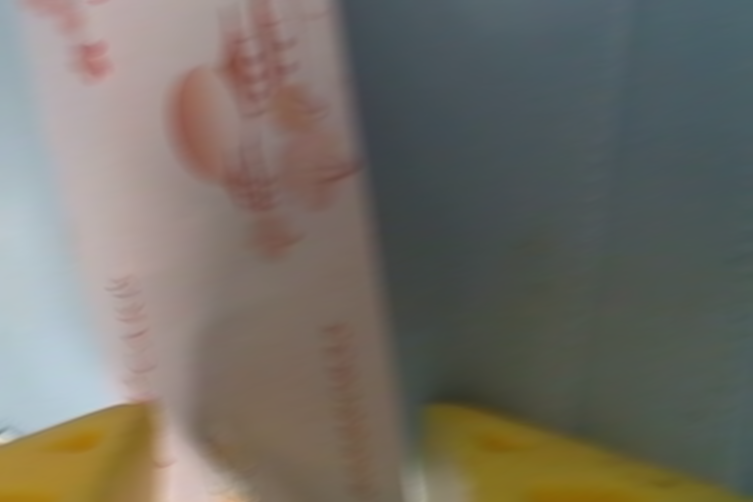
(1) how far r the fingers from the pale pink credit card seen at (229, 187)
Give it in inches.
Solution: 1.3
